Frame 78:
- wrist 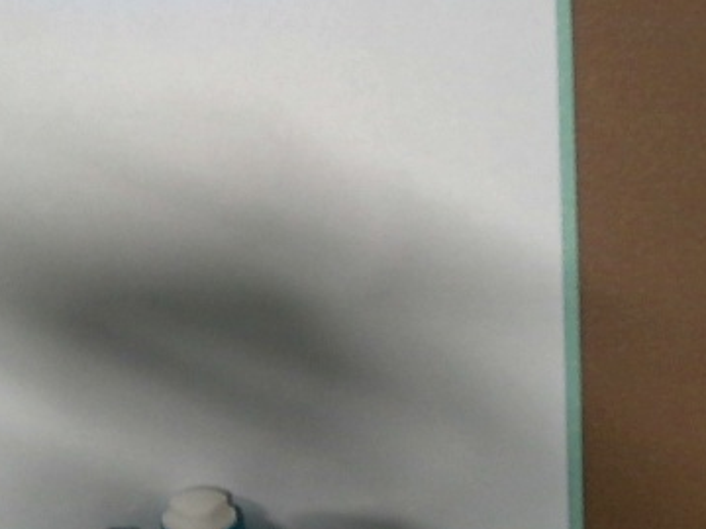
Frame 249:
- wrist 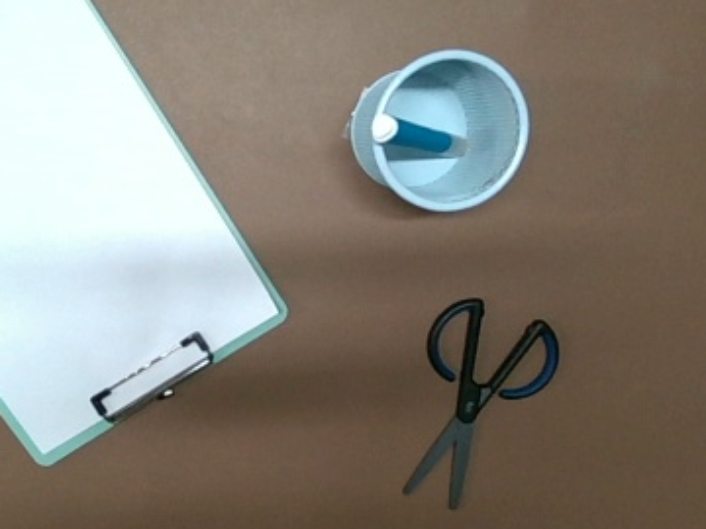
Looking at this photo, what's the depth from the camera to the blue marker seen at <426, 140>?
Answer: 0.474 metres
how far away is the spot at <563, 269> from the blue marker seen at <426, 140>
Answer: 0.166 metres
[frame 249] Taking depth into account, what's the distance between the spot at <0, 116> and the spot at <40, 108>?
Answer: 0.028 metres
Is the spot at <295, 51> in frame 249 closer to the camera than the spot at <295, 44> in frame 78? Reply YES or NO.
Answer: NO
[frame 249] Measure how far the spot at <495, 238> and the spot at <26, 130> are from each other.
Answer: 0.337 metres
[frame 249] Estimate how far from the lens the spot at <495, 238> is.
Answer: 0.562 metres
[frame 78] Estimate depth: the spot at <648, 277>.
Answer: 0.167 metres
